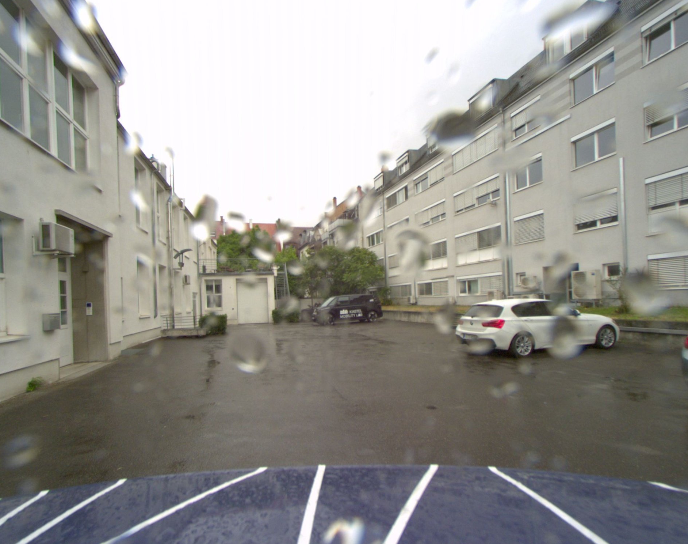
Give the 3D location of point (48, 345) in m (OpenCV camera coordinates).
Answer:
(-5.87, 1.45, 6.14)

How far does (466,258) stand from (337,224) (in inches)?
849

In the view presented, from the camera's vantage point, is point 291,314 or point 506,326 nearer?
point 506,326

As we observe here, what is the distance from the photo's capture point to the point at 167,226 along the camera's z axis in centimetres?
1688

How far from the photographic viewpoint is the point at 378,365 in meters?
8.15

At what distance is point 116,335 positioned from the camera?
911 cm

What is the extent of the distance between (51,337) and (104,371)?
2.13 metres

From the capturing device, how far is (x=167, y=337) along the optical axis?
13798 mm

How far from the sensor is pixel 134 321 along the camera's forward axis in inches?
467

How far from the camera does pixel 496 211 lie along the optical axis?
858 inches

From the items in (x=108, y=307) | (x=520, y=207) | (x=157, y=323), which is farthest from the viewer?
(x=520, y=207)

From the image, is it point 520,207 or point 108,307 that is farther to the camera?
point 520,207

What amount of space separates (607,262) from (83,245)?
19.9 metres

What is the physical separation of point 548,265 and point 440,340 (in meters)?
9.63

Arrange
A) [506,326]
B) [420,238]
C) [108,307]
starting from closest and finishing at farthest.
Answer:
[506,326] → [108,307] → [420,238]

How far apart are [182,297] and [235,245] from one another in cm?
3758

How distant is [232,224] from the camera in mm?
71875

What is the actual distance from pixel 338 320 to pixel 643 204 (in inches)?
600

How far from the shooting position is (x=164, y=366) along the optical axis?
8612mm

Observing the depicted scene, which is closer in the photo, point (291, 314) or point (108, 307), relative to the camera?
point (108, 307)

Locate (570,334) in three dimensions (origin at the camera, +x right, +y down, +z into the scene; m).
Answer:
(5.65, 1.58, 8.61)

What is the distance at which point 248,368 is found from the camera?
870 cm

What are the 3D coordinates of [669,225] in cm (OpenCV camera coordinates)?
(1255, -173, 1394)
